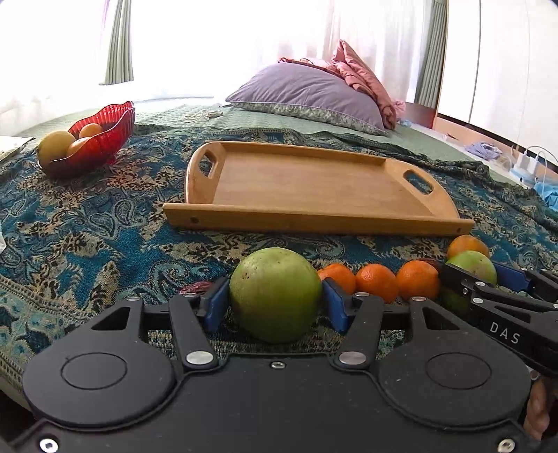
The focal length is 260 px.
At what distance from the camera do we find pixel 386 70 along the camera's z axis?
1.516 m

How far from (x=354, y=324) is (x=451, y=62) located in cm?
198.1

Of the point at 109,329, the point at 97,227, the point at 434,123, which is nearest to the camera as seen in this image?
the point at 109,329

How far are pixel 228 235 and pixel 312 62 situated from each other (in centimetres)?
130.0

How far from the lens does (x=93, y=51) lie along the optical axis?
1053mm

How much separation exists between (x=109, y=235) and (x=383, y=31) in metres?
1.988

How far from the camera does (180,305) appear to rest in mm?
91

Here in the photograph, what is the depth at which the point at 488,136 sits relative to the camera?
1051 mm

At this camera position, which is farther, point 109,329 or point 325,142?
point 325,142

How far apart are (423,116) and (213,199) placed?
6.500ft

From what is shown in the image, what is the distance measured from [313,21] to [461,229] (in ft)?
5.545

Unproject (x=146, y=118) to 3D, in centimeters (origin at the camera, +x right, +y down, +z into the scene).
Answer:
(-44.8, -34.6, 76.3)

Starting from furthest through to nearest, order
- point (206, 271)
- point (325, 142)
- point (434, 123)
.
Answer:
1. point (434, 123)
2. point (325, 142)
3. point (206, 271)

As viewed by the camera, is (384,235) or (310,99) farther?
(310,99)

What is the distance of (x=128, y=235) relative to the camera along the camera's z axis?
0.737 feet

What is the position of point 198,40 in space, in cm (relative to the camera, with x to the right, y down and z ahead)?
(-51.7, -118.2, 136.5)

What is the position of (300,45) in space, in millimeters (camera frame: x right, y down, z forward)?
(152, -1154, 1435)

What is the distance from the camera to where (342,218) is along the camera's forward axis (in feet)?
0.837

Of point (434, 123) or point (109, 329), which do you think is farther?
point (434, 123)

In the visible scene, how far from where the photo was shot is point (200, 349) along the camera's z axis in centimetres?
6.4

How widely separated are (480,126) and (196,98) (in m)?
1.779

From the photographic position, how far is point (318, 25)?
1.350 m

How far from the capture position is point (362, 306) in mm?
90
